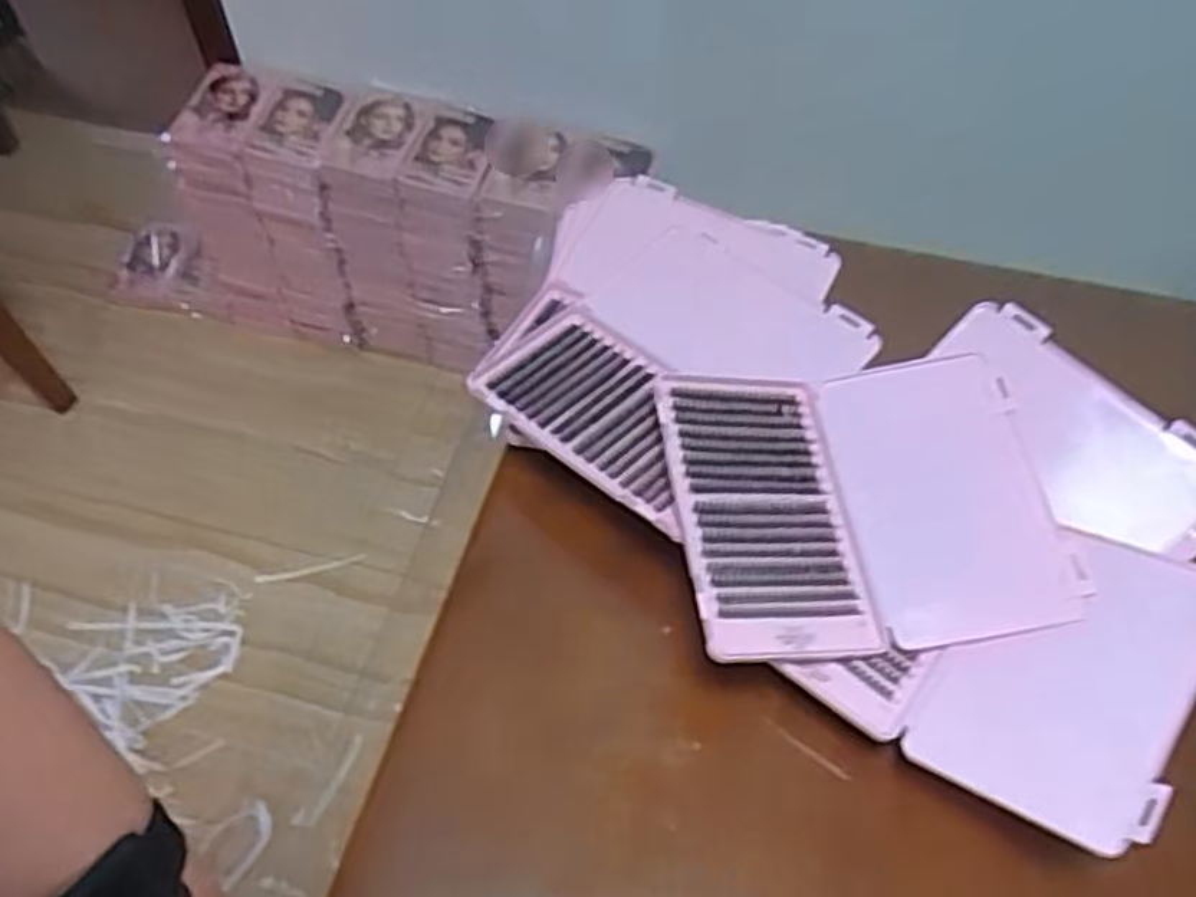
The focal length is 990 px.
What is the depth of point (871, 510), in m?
0.56
